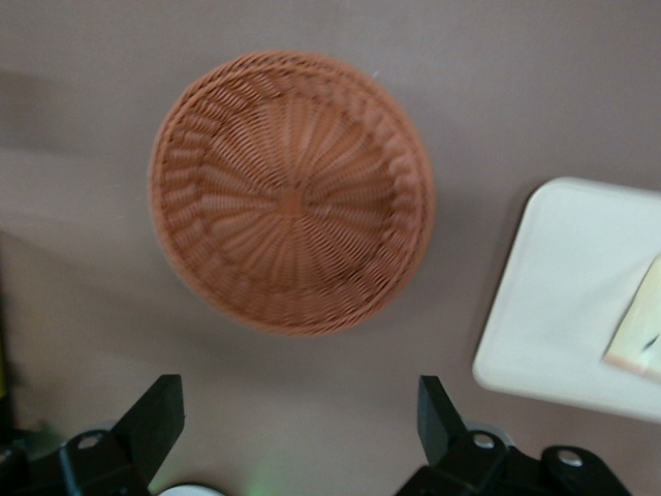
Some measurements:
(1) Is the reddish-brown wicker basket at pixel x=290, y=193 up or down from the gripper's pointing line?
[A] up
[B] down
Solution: [A] up
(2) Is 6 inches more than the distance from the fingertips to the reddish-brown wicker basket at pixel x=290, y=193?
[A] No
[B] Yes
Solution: [A] No
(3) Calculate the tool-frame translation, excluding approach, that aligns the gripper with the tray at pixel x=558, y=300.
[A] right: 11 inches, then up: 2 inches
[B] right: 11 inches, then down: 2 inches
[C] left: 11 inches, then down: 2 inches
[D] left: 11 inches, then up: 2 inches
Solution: [B] right: 11 inches, then down: 2 inches
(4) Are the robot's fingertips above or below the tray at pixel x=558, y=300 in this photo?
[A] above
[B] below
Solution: [B] below
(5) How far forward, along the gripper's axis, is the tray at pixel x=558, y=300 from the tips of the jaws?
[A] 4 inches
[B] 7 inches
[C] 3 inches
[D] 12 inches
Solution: [D] 12 inches
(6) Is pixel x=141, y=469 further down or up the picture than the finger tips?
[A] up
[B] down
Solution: [B] down
